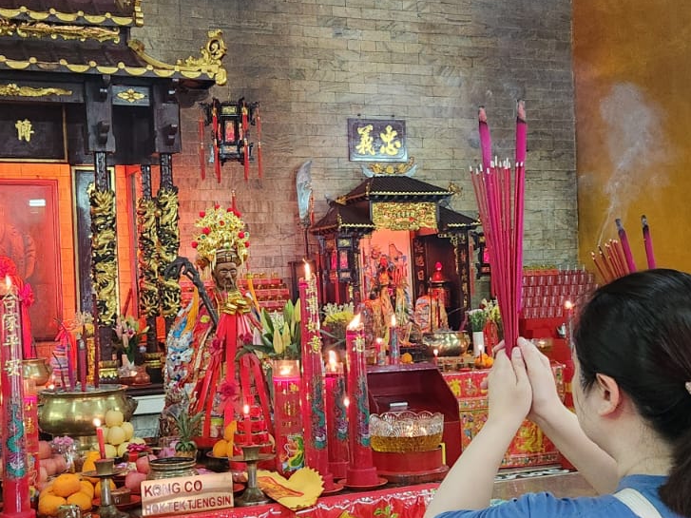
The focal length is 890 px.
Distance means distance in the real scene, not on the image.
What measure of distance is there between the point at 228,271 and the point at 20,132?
457cm

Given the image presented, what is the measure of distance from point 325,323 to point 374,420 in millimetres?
3529

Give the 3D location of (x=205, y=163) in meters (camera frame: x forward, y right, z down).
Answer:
(8.93, -1.41, -0.95)

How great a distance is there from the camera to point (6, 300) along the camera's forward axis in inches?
87.1

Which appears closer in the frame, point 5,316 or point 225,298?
point 5,316

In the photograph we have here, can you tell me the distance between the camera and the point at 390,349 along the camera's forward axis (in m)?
7.56

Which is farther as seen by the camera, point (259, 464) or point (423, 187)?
point (423, 187)

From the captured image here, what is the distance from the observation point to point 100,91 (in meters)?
6.85

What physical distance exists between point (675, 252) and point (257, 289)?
411 cm

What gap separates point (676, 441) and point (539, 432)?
269 inches

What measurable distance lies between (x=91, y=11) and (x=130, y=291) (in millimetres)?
2483

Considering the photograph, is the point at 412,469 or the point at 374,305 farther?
the point at 374,305

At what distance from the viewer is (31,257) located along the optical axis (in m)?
7.84

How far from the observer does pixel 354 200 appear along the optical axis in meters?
8.83

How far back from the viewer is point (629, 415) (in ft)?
3.64

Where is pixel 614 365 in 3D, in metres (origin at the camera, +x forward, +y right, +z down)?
(1.10, 0.33, 0.13)

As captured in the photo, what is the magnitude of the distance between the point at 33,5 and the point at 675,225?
6.23 metres

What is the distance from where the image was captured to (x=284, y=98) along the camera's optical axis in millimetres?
9187

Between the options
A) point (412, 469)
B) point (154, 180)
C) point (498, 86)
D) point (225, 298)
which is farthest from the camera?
point (498, 86)

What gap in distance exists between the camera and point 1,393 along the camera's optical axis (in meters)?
2.24

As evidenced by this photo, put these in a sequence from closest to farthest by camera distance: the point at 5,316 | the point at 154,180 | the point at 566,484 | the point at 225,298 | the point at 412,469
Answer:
the point at 5,316 < the point at 412,469 < the point at 225,298 < the point at 566,484 < the point at 154,180

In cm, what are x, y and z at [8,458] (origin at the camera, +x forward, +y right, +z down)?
(222, -87, 51)

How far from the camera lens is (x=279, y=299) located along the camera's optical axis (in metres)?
8.75
